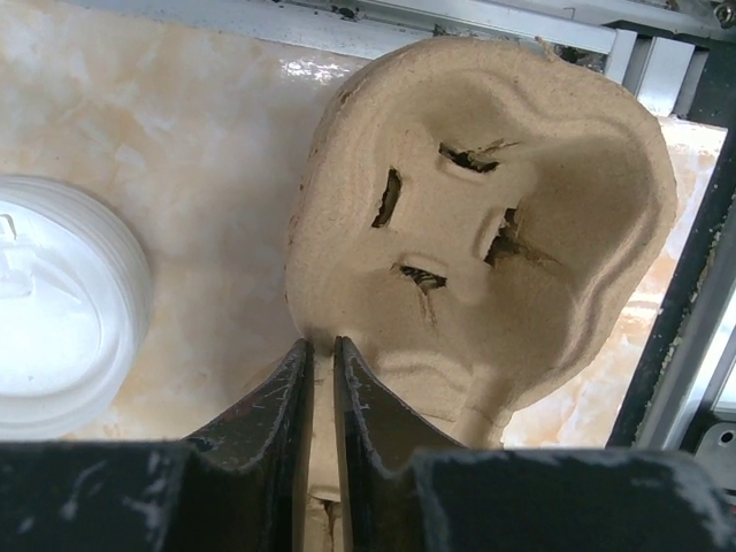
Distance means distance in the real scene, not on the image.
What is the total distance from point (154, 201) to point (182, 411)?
0.101 m

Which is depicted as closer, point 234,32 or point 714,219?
point 234,32

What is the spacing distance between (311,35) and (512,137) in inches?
3.97

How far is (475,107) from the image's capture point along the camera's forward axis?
14.0 cm

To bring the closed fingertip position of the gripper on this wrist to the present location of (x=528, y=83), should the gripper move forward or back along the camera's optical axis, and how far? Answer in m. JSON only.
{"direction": "back", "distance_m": 0.020}

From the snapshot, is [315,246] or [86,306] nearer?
[315,246]

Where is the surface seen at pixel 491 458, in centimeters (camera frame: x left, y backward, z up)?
(-0.8, -3.3, -1.2)

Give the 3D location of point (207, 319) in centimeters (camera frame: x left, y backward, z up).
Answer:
(7.3, -22.1, -2.0)

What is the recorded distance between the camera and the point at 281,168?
20.6 centimetres

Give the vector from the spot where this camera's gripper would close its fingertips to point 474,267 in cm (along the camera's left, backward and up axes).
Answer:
(-5.4, -4.5, 2.5)

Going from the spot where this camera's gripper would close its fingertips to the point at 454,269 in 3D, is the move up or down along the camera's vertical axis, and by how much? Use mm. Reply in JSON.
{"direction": "up", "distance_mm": 24}

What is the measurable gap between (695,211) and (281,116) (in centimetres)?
19.7

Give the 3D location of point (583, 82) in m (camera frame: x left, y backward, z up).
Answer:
(-0.055, -0.130, 0.050)

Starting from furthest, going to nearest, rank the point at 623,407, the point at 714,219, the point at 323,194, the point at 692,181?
the point at 623,407 → the point at 714,219 → the point at 692,181 → the point at 323,194

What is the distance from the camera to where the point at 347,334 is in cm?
15.4

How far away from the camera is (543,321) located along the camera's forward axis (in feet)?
0.546

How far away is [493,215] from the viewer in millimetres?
189

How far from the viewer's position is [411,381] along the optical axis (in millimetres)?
161

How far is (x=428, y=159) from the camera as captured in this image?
0.174m

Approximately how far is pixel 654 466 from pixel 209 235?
0.651ft

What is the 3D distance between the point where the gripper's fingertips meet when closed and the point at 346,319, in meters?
0.014

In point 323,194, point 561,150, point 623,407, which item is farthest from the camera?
point 623,407

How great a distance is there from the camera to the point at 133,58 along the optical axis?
18.4 centimetres

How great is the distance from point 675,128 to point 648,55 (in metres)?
0.036

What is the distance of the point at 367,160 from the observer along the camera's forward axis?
0.423 feet

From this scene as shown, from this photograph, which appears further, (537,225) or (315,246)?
(537,225)

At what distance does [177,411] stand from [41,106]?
14.4cm
